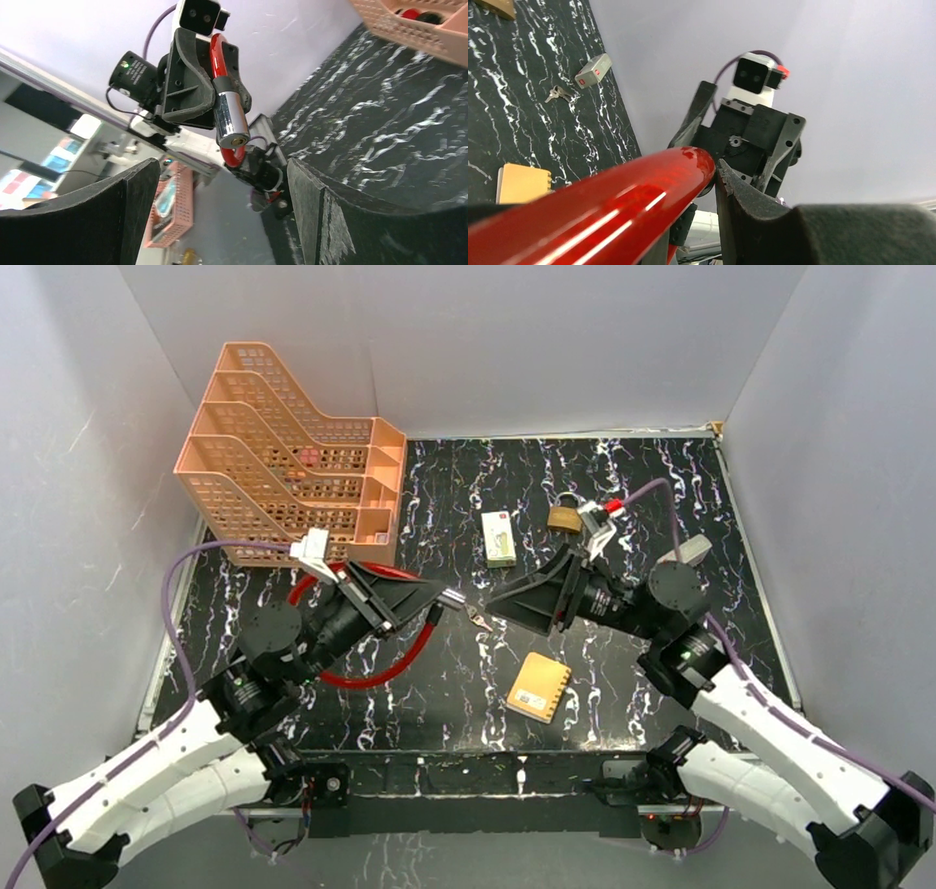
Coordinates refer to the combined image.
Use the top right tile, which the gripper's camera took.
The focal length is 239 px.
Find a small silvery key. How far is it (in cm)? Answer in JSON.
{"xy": [557, 94], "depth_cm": 50.6}
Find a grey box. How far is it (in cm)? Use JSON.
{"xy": [593, 71], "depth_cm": 57.4}
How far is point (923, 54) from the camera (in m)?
0.611
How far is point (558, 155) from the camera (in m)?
0.465
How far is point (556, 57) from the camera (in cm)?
54.2
